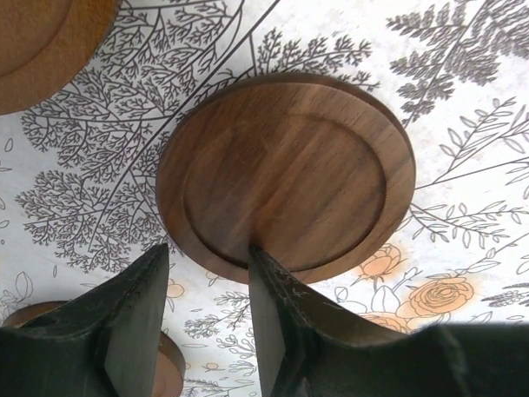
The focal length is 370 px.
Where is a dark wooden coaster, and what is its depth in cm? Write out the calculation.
Position in the image: (286, 174)
Edge pixels: (157, 176), (414, 180)
Apparent size = sqrt((414 - 157)^2 + (180 - 176)^2) = 257 px
Real size: about 8.7 cm
Distance = focal length * real size / apparent size = 370 * 8.7 / 257 = 12.5 cm
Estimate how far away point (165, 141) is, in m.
0.13
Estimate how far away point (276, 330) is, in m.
0.08
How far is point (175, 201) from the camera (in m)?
0.14
